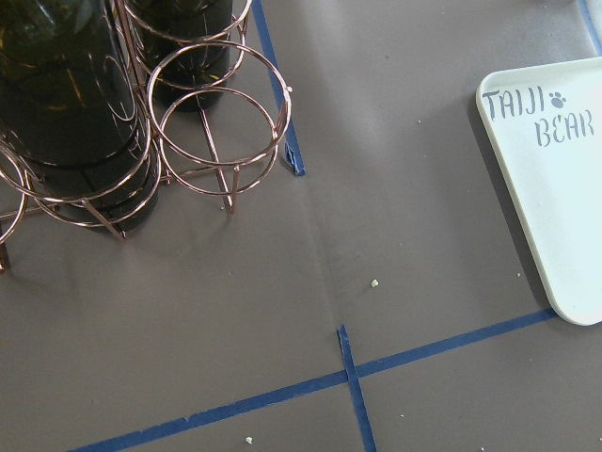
> Say how far the surface at <322, 435> is from the surface at <573, 384>.
24.4cm
> How much farther than the surface at <315, 438> is the surface at <573, 384> from the camera?
5.8cm
> Which one's nearer, the surface at <189, 432> or the surface at <202, 139>?
the surface at <189, 432>
> Tell me how far into the scene the surface at <322, 435> sits, measured from the camera.
34.8cm
> Are the camera and the surface at <583, 234> separated by more than 100cm?
no
> Along the viewing direction, how far away is the surface at <445, 321>?
39.2cm
> What is the distance between the surface at <189, 432> and the surface at <583, 234>, measured point to point?
41.6cm
